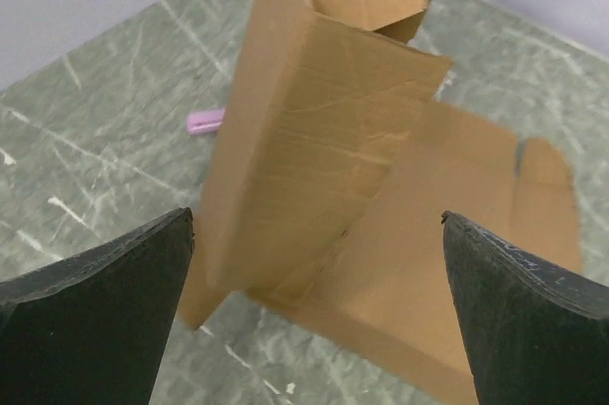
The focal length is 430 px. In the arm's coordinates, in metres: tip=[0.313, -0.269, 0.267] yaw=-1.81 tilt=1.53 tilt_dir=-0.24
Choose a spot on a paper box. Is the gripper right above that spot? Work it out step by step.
Paper box: pixel (348, 158)
Where the gripper would land: (303, 372)
Error right in the picture ≈ 0.015 m
Error up in the picture ≈ 0.050 m
Picture right, in the arm's axes = (cos(yaw), sin(yaw)) = (cos(-1.81), sin(-1.81)) = (-0.237, -0.972)
Picture up, in the arm's axes = (-sin(yaw), cos(yaw)) = (0.972, -0.237)
Move = error right × picture right + error up × picture up = 0.015 × (-0.237, -0.972) + 0.050 × (0.972, -0.237) = (0.045, -0.026) m
Goal = tip + move = (0.313, -0.269) + (0.045, -0.026) = (0.358, -0.295) m
Length of the move = √(0.045² + (-0.026)²) = 0.052 m
Lined up (within 0.02 m)? 0.052 ≥ 0.02, so no
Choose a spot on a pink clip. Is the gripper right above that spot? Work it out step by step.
Pink clip: pixel (204, 121)
Where the gripper would land: (303, 372)
Error right in the picture ≈ -0.119 m
Error up in the picture ≈ 0.240 m
Picture right, in the arm's axes = (cos(yaw), sin(yaw)) = (cos(-1.81), sin(-1.81)) = (-0.237, -0.972)
Picture up, in the arm's axes = (-sin(yaw), cos(yaw)) = (0.972, -0.237)
Move = error right × picture right + error up × picture up = -0.119 × (-0.237, -0.972) + 0.240 × (0.972, -0.237) = (0.261, 0.059) m
Goal = tip + move = (0.313, -0.269) + (0.261, 0.059) = (0.574, -0.210) m
Length of the move = √(0.261² + 0.059²) = 0.268 m
Lined up (within 0.02 m)? 0.268 ≥ 0.02, so no
